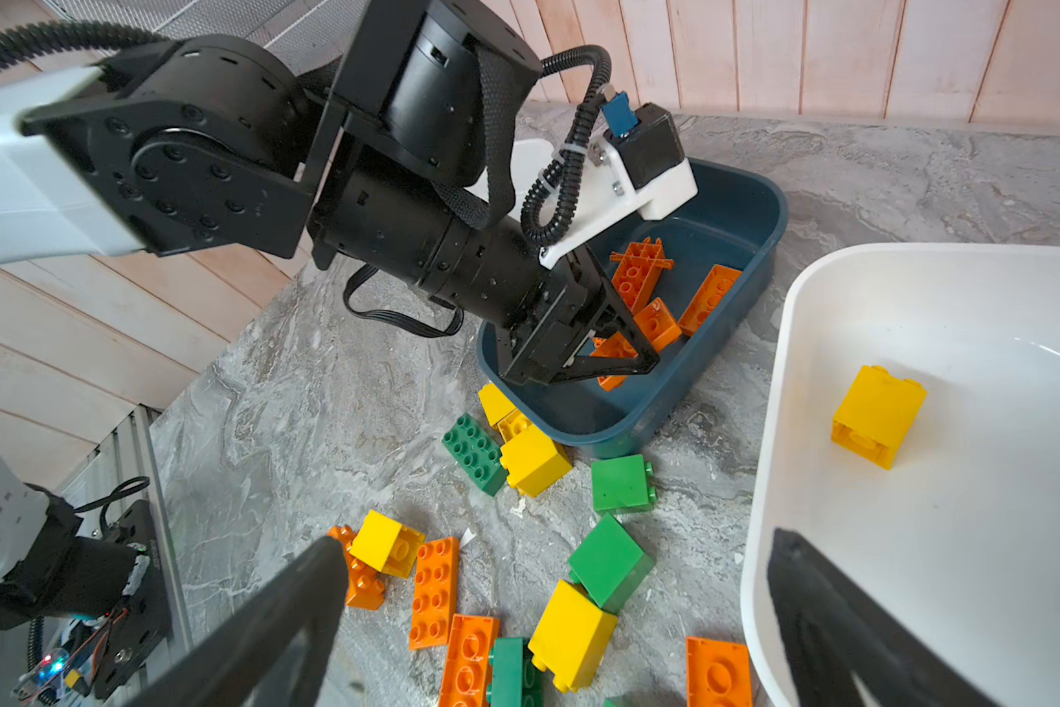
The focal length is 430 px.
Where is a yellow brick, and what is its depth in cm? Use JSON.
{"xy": [386, 543], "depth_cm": 32.8}
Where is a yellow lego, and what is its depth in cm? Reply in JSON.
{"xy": [878, 411], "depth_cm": 24.4}
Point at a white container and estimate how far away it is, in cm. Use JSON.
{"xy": [1025, 538], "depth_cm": 21.7}
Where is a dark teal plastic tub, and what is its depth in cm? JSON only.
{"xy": [727, 227], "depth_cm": 38.5}
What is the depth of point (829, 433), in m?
0.274
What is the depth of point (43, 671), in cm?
41.7
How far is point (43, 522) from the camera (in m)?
0.368
